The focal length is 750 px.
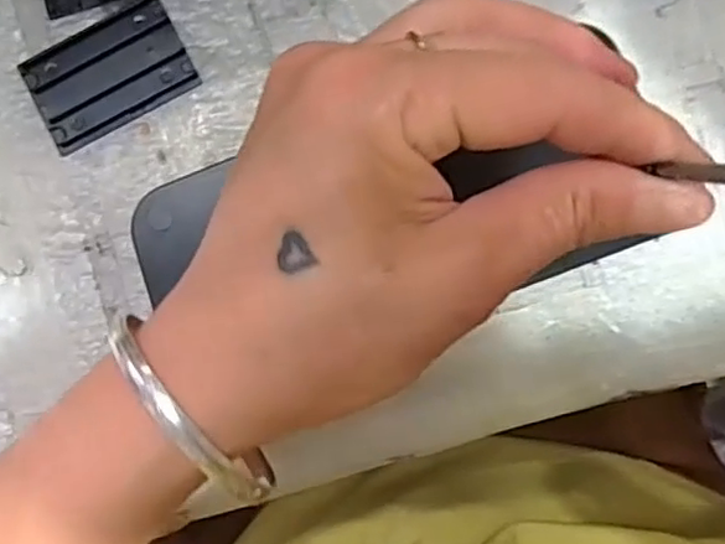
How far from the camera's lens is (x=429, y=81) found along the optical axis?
5.74 inches

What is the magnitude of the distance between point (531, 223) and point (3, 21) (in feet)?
0.627

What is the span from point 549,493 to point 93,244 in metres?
0.210

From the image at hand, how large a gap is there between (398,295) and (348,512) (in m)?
0.198

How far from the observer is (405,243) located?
154mm

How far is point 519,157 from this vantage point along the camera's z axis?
168 millimetres

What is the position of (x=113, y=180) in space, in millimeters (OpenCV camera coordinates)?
(-87, -32, 250)

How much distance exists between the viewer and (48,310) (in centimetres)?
24.3

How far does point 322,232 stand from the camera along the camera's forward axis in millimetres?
148

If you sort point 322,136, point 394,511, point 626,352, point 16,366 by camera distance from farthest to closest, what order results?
point 394,511 > point 626,352 > point 16,366 > point 322,136

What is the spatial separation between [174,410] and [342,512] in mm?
185

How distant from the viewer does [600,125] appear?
0.162 meters

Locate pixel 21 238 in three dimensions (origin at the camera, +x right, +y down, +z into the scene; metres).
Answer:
(-0.118, -0.012, 0.243)

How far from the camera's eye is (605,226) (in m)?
0.171

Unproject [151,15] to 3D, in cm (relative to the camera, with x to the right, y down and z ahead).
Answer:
(-7.2, -8.9, 24.9)

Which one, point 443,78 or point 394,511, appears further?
point 394,511

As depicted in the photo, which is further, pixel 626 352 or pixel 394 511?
pixel 394 511

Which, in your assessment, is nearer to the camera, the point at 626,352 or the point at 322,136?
the point at 322,136

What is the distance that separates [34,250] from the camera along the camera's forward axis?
9.59 inches

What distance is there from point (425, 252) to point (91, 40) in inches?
6.23

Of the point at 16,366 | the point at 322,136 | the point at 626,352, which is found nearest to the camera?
the point at 322,136

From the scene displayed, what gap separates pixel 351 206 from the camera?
0.148 meters
